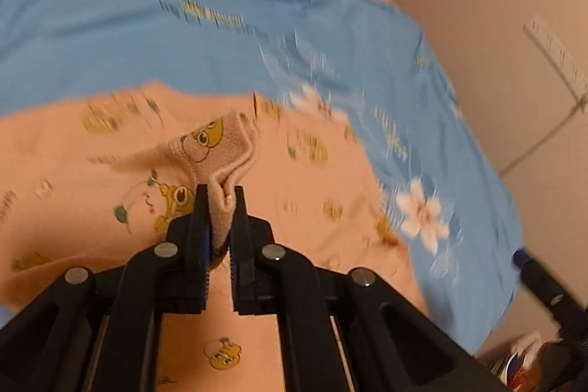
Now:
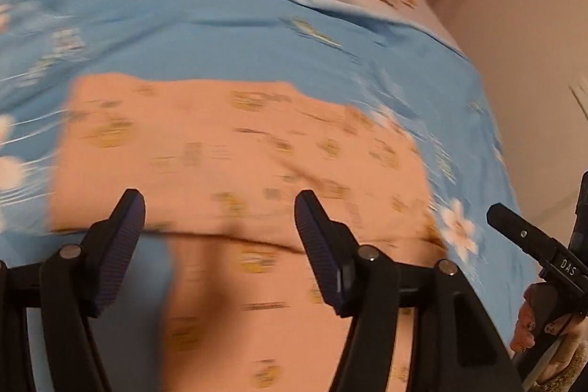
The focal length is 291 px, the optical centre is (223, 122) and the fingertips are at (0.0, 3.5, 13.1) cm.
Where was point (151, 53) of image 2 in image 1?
out of view
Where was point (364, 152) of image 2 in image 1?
[277, 151]
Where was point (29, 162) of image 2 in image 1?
out of view
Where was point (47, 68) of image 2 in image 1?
out of view
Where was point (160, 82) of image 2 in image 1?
out of view
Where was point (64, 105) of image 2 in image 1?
out of view
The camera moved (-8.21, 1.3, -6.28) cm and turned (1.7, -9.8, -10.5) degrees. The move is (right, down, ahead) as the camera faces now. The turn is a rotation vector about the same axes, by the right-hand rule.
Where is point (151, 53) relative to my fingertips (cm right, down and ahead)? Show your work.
Match in image 1: out of view, so can't triangulate
Estimated depth ≈ 29.3 cm
Right of the camera ≈ -7.5 cm
Down from the camera ≈ -7.2 cm
Offset = (right, down, depth) - fingertips = (-7.5, -7.2, 29.3) - (0.0, 3.5, 13.1) = (-7.5, -10.7, 16.2) cm
Between the fingers? no
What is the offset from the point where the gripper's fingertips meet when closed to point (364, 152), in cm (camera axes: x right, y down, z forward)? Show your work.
Match in image 1: (277, 151)
Lens distortion: too large to triangulate
Estimated depth ≈ 32.2 cm
Right of the camera ≈ 17.1 cm
Down from the camera ≈ 3.7 cm
Offset = (right, down, depth) - fingertips = (17.1, 3.7, 32.2) - (0.0, 3.5, 13.1) = (17.1, 0.2, 19.1) cm
Between the fingers? no
